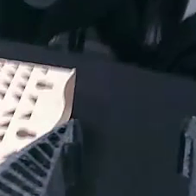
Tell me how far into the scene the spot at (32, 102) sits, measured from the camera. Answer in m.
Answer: 0.350 meters.
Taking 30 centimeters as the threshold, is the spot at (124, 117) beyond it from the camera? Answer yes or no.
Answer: Yes.
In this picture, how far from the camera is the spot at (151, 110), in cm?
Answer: 45.6 centimeters.
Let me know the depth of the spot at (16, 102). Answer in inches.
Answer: 13.7 inches.
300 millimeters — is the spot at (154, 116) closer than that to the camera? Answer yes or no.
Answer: No.
